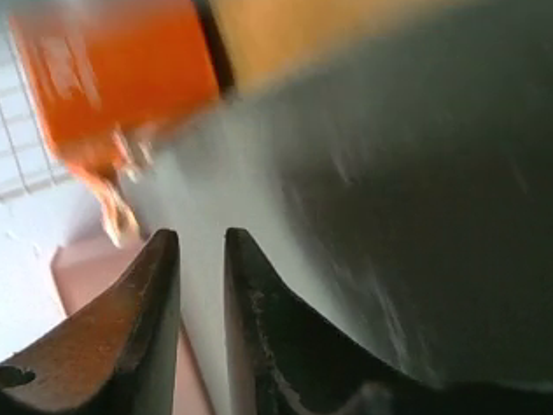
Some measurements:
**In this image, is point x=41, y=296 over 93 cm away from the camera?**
no

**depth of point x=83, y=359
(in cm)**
8.0

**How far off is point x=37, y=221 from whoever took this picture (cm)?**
73.3

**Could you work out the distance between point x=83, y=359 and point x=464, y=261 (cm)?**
4.5

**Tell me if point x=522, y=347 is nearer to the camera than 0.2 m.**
yes

